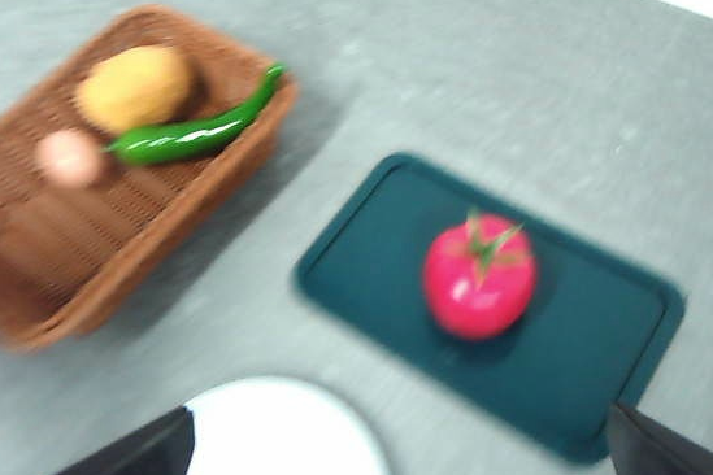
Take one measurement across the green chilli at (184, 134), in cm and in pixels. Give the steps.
True size ≈ 13.8 cm
Opposite edges: (126, 161), (273, 95)
Size in pixels = √((273 - 126)² + (161 - 95)²) = 161 px
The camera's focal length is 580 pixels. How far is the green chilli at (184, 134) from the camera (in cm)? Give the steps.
Distance from the camera = focal length · true size / size in pixels = 580 · 13.8 / 161 = 49.7 cm
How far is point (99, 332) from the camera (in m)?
0.460
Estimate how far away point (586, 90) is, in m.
0.531
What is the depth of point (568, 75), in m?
0.540
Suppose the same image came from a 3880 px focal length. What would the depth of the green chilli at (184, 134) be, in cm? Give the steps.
Distance from the camera = focal length · true size / size in pixels = 3880 · 13.8 / 161 = 332.6 cm
